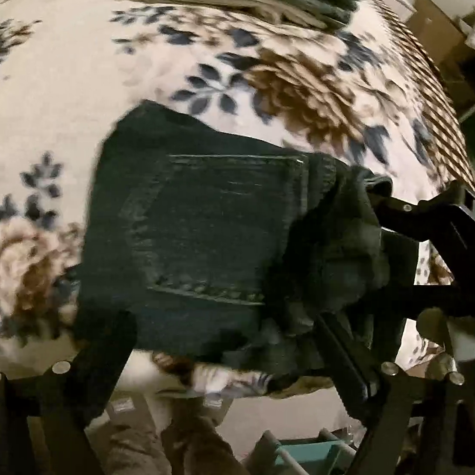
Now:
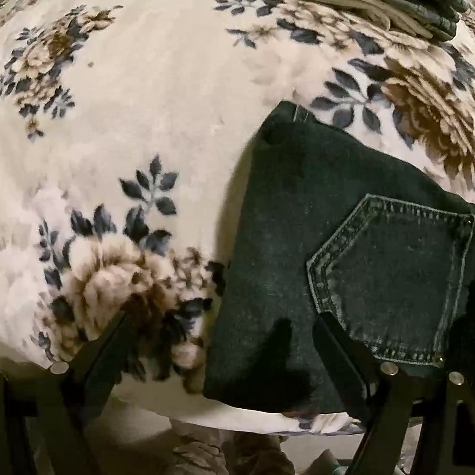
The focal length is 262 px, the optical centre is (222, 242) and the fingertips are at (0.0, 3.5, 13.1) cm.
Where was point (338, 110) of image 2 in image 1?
[195, 100]
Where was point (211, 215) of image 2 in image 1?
[85, 196]
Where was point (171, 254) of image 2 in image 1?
[57, 230]
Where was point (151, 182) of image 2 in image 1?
[43, 173]
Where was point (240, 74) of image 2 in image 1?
[114, 78]
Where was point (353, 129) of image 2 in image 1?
[207, 114]
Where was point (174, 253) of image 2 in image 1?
[59, 229]
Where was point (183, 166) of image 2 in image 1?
[66, 158]
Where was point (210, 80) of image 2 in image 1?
[92, 85]
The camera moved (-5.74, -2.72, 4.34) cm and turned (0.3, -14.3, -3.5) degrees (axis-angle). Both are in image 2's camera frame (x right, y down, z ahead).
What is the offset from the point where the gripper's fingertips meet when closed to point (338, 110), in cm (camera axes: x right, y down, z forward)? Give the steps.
Match in image 1: (195, 100)
Lens distortion: too large to triangulate
Depth ≈ 18.4 cm
Right of the camera ≈ 9.8 cm
Down from the camera ≈ -11.0 cm
Offset = (right, down, depth) - fingertips = (9.8, -11.0, 18.4) - (0.0, 3.5, 13.1) = (9.8, -14.5, 5.3) cm
Between the fingers? no
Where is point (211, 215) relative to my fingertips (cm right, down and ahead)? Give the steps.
Match in image 1: (85, 196)
Lens distortion: too large to triangulate
Depth ≈ 18.8 cm
Right of the camera = (x - centre x) × depth / focal length = (211 - 222) × 18.8 / 262 = -0.8 cm
Down from the camera = (y - centre y) × depth / focal length = (215 - 242) × 18.8 / 262 = -1.9 cm
Offset = (right, down, depth) - fingertips = (-0.8, -1.9, 18.8) - (0.0, 3.5, 13.1) = (-0.8, -5.4, 5.7) cm
Between the fingers? no
